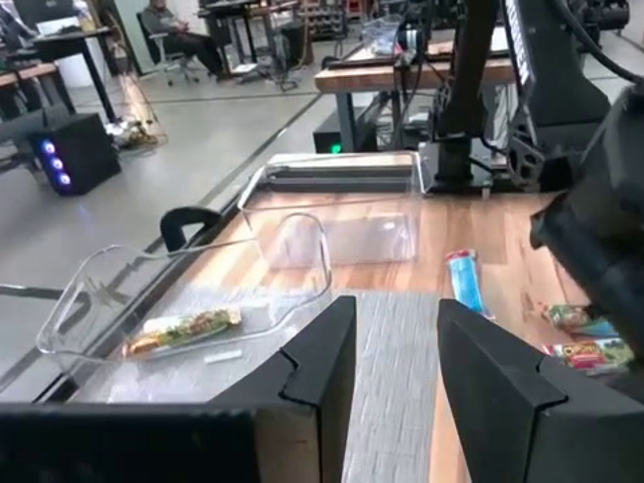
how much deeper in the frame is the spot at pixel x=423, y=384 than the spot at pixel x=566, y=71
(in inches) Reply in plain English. Looks like 3.2 in.
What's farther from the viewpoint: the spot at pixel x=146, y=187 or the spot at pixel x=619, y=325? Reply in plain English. The spot at pixel x=146, y=187 lies farther out.
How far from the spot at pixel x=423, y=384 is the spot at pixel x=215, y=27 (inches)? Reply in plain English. 226.3 in or so.
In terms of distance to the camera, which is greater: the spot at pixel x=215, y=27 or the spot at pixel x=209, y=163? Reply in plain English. The spot at pixel x=215, y=27, I'd say.
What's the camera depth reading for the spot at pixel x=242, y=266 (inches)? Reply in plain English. That's 25.5 in.
